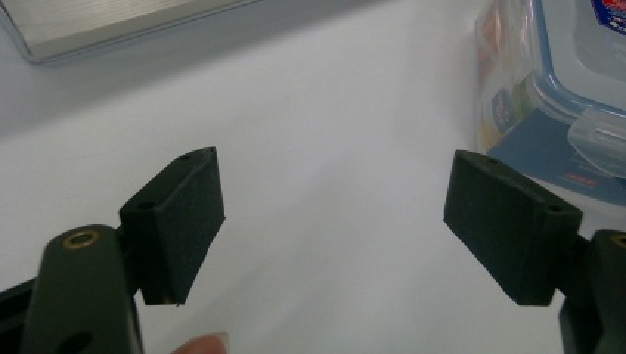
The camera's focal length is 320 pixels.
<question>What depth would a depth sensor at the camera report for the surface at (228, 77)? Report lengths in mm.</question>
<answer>about 213 mm</answer>
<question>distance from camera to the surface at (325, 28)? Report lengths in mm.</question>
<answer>about 259 mm</answer>
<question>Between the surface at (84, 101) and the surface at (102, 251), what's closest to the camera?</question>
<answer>the surface at (102, 251)</answer>
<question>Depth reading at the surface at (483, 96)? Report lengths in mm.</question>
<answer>about 233 mm</answer>
